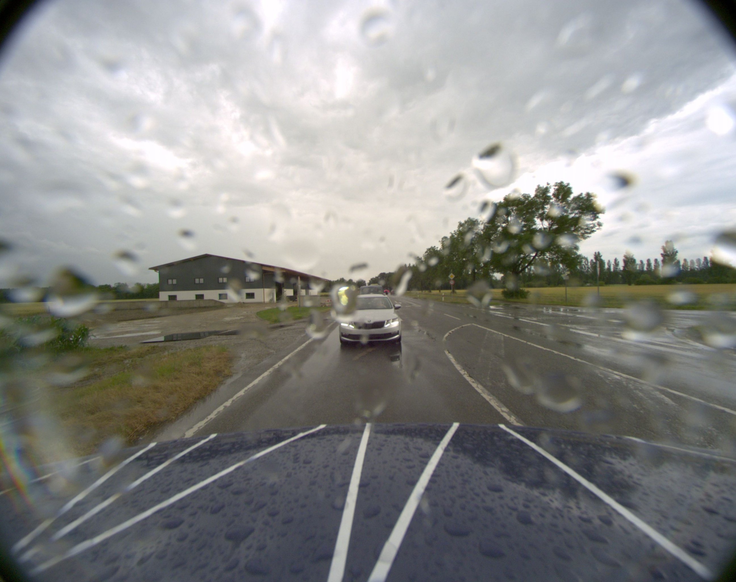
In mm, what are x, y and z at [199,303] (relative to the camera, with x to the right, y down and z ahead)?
(-26390, 1574, 40157)

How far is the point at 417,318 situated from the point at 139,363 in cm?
1155

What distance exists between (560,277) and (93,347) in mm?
30096

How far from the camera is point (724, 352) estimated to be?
6395 millimetres

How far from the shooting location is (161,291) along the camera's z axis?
54.7 m

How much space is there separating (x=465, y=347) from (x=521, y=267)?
2869 centimetres

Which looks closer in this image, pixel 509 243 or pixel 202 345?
pixel 202 345

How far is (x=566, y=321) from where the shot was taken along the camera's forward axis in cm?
1256

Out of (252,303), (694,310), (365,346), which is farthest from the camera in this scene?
(252,303)

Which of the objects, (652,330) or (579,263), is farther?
(579,263)

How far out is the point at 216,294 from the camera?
54596 millimetres

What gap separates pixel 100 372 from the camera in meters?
7.29

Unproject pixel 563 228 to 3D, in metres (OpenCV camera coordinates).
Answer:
(20.10, -6.81, 26.79)

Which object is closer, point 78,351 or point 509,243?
point 78,351

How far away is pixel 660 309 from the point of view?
1771 cm

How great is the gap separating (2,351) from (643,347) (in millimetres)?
17414

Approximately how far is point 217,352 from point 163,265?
61.3m

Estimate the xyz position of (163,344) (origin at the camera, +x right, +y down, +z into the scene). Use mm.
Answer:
(-9446, 2296, 11835)

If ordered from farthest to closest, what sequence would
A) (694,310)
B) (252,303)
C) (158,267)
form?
(158,267) → (252,303) → (694,310)

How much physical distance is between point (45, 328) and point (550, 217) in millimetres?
37441

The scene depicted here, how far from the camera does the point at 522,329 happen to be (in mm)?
10158

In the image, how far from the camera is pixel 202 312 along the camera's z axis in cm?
3137

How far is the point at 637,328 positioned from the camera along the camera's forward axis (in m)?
10.3
